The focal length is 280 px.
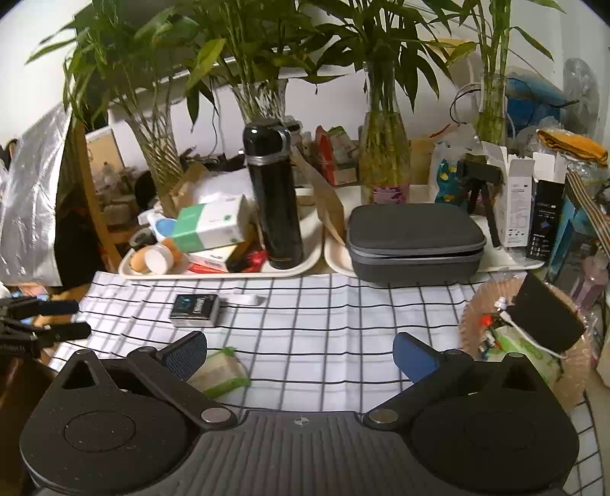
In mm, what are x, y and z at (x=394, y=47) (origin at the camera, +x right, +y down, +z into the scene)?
(152, -358, 350)

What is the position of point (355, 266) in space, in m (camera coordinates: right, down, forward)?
(0.075, 0.000, 0.397)

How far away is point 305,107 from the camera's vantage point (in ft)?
2.911

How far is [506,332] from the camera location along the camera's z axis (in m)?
0.279

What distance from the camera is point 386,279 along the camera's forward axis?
0.394 metres

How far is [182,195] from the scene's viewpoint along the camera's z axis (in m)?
0.563

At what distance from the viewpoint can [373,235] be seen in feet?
1.300

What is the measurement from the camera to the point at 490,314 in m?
0.328

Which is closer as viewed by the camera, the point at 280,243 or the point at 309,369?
the point at 309,369

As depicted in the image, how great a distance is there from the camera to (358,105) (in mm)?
861

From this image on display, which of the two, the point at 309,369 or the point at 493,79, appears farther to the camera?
the point at 493,79

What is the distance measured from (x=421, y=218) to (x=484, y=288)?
145 mm

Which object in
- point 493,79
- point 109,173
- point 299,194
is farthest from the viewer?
point 109,173

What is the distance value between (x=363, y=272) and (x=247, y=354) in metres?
0.193

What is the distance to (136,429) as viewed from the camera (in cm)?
4.6

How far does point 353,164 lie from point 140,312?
692mm

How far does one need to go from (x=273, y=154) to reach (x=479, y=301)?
34.9 cm

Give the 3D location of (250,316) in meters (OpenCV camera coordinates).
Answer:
(-0.075, 0.075, 0.414)

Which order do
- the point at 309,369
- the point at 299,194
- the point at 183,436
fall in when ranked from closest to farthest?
the point at 183,436 → the point at 309,369 → the point at 299,194

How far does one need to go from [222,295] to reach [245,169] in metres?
0.315

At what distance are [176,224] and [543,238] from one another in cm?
66.0

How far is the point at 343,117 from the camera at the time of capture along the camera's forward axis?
2.934ft

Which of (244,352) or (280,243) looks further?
(280,243)
